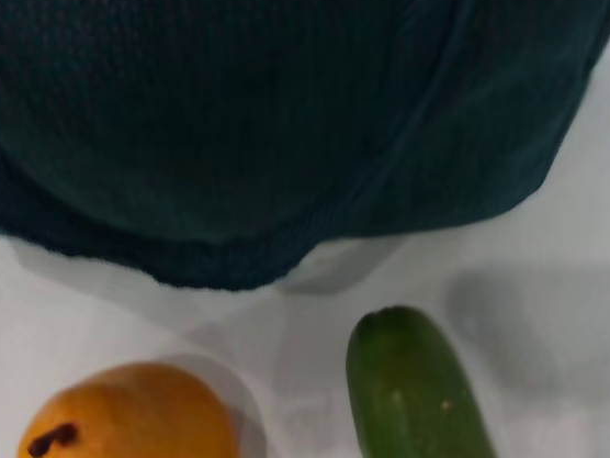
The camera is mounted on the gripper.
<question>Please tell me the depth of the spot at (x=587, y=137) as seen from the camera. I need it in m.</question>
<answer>0.31 metres</answer>
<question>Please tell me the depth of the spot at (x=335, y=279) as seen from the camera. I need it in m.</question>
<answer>0.30 metres</answer>
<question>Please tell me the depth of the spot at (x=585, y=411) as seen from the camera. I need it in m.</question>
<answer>0.27 metres</answer>
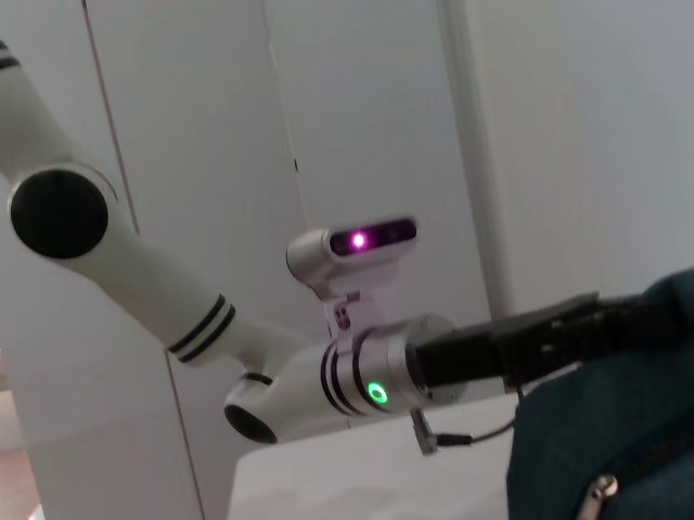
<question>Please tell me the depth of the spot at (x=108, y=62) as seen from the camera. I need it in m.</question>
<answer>1.14 metres</answer>
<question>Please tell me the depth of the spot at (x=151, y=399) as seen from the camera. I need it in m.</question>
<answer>1.29 metres</answer>
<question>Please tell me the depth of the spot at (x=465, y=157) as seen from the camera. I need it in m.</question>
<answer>1.14 metres</answer>
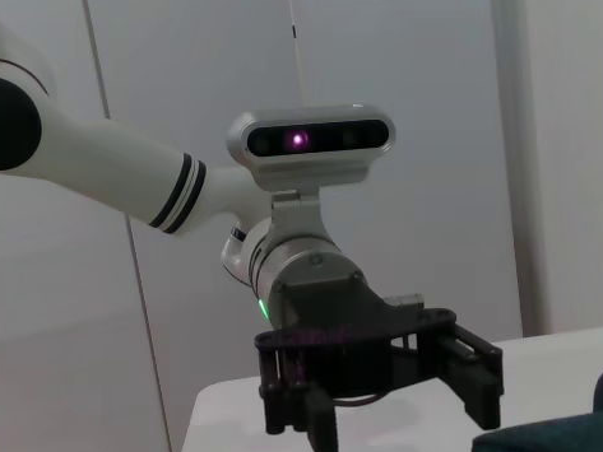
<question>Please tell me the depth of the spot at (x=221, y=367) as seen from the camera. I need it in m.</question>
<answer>1.38 metres</answer>
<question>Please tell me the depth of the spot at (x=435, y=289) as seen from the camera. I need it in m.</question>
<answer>1.28 metres</answer>
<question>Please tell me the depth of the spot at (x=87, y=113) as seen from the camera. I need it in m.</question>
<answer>1.22 metres</answer>
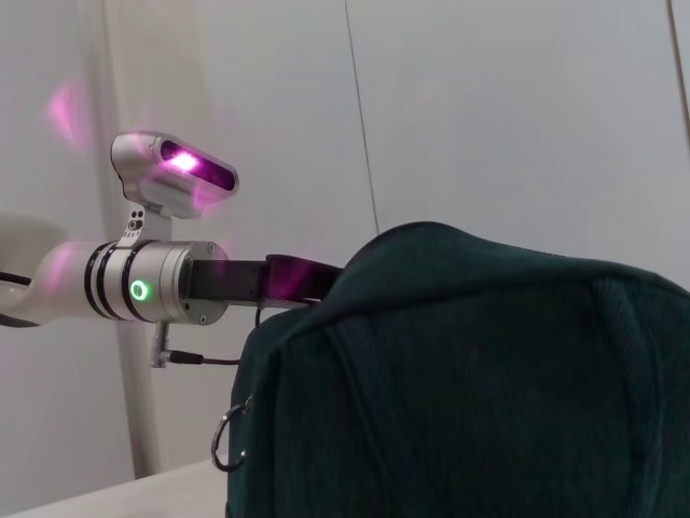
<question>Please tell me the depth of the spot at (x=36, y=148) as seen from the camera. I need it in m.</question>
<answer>1.07 metres</answer>
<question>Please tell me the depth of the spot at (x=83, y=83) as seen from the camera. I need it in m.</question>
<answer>1.13 metres</answer>
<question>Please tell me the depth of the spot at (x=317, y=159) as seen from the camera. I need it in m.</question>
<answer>0.80 metres</answer>
